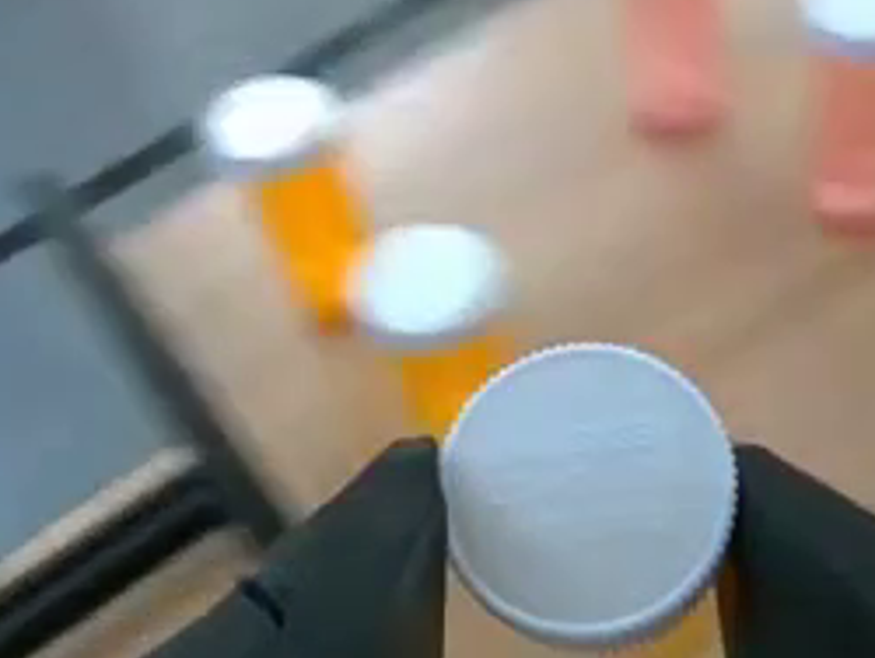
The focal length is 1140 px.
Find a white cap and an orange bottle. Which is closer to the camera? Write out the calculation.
White cap: pixel (582, 453), depth ≈ 10.4 cm
Orange bottle: pixel (271, 120), depth ≈ 24.4 cm
Depths: 10.4 < 24.4
Closer to the camera: white cap
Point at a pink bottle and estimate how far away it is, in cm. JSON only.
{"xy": [873, 1], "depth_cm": 24.7}
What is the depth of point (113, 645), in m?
0.40
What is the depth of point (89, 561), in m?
0.41
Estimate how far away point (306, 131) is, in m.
0.24
